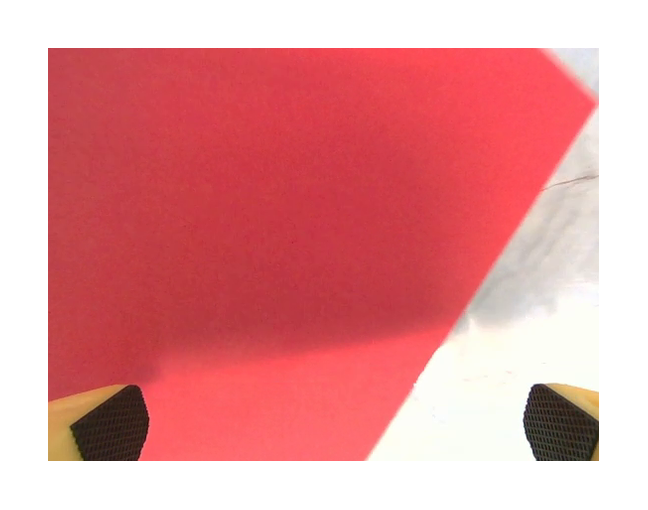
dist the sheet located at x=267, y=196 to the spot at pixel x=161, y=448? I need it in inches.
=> Around 3in.
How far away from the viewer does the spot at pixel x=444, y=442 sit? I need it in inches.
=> Approximately 5in.
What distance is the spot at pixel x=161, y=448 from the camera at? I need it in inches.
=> 4in or so.
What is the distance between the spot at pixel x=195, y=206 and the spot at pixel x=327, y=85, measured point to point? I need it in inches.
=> Best guess: 2in.
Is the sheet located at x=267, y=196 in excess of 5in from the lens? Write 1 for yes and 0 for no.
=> 0
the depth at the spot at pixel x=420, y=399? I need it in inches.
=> Approximately 5in.
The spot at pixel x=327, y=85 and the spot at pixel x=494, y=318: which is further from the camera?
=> The spot at pixel x=494, y=318, by depth.
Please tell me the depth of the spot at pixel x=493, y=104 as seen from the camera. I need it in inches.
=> That's 4in.
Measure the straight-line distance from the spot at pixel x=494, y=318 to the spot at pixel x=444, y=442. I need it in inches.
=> 2in
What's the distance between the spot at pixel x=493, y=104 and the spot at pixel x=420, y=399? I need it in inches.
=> The distance is about 4in.
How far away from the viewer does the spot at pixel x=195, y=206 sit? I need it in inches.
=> Close to 4in.
